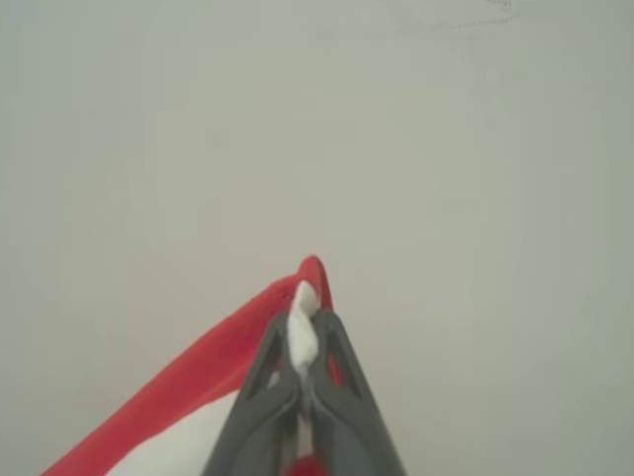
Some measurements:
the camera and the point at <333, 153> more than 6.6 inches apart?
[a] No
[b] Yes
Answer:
b
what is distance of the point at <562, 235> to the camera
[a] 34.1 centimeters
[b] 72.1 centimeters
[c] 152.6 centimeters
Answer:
a
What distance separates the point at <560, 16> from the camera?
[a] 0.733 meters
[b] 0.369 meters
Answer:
b
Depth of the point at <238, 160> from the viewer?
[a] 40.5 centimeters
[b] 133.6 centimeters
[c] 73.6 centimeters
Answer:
a
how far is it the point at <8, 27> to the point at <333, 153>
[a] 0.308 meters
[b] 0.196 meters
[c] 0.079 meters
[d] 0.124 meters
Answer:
a
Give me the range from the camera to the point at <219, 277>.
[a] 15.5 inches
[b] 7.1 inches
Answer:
a
